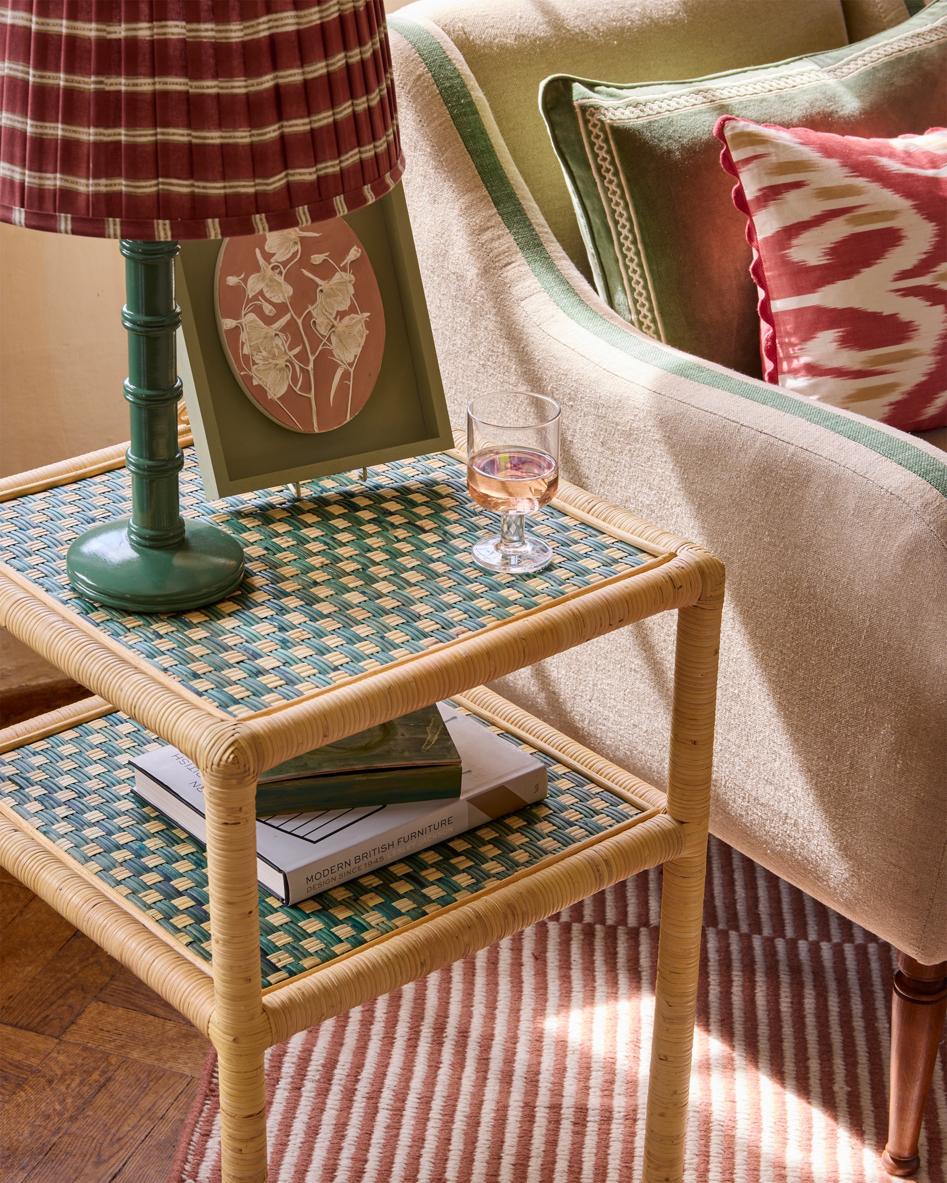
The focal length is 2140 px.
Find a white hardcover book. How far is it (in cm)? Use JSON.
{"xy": [362, 827], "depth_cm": 156.0}
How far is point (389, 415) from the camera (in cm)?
166.2
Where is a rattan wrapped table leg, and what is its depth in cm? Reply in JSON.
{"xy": [682, 883], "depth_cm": 163.7}
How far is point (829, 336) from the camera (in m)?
1.900
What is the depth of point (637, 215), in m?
1.937
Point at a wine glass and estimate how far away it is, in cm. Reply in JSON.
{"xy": [512, 473], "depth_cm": 154.8}
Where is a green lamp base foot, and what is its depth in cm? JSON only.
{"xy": [154, 568], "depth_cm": 149.9}
